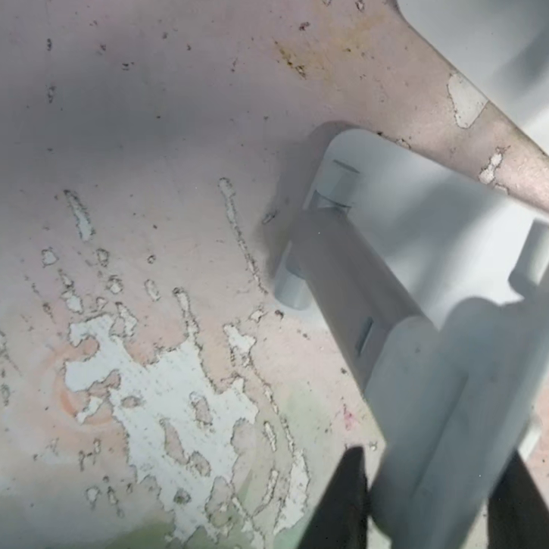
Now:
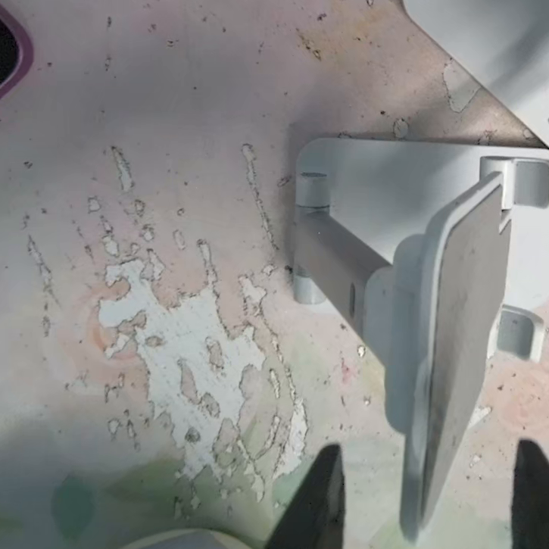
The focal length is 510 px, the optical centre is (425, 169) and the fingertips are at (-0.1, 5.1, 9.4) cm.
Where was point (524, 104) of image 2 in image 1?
[536, 121]
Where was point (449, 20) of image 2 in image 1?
[452, 24]
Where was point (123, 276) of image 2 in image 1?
[90, 333]
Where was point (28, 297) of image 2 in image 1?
out of view
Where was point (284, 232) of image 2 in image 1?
[272, 274]
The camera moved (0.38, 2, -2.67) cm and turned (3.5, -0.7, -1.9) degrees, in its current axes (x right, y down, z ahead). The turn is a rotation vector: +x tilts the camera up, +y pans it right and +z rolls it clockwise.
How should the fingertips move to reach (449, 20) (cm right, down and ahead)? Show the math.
Same point in image 1: (452, 24)
Lens distortion: small
Without the rotation = (452, 24) rotated by (-3.5, 0.7, 1.9) degrees = (462, 58)
Shift in y = 58 − 20 = 38 px
Pixels from centre = 58 − 169 = -111 px
Depth = (focal length × move down − pixels from centre × move ahead) / shift = (510 × 2 − (-111) × (-2.67)) / 38 = (1020 − 296.37) / 38 = 723.63 / 38 = 19.0 cm
Right of the camera ≈ 0.9 cm
Down from the camera ≈ -5.2 cm
Offset = (right, down, depth) − fingertips = (0.9, -5.2, 19.0) − (-0.1, 5.1, 9.4) = (1.0, -10.3, 9.6) cm
Is that point where the fingertips would close? no
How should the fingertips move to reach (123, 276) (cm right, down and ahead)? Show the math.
Same point in image 1: (90, 333)
Lens distortion: small
Without the rotation = (90, 333) rotated by (-3.5, 0.7, 1.9) degrees = (86, 355)
Shift in y = 355 − 276 = 79 px
Pixels from centre = 355 − 169 = 186 px
Depth = (focal length × move down − pixels from centre × move ahead) / shift = (510 × 2 − 186 × (-2.67)) / 79 = (1020 − (-496.62)) / 79 = 1516.62 / 79 = 19.2 cm
Right of the camera ≈ -11.3 cm
Down from the camera ≈ 3.7 cm
Offset = (right, down, depth) − fingertips = (-11.3, 3.7, 19.2) − (-0.1, 5.1, 9.4) = (-11.2, -1.4, 9.8) cm
Is that point where the fingertips would close? no
